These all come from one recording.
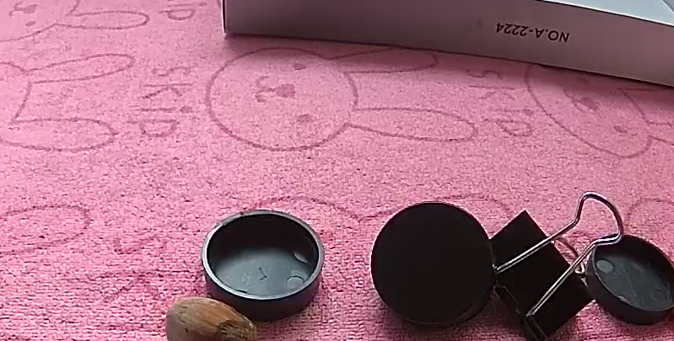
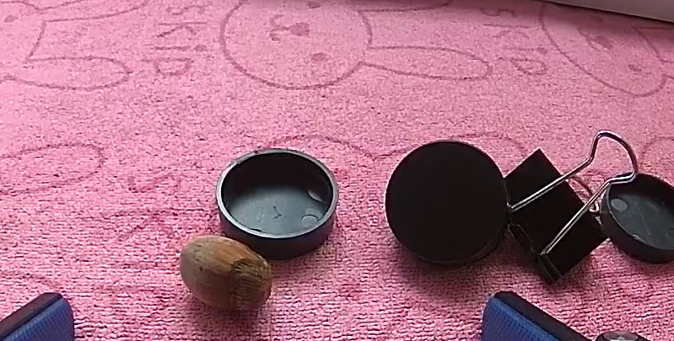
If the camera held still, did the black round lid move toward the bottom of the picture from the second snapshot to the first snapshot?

yes

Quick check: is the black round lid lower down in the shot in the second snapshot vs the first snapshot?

no

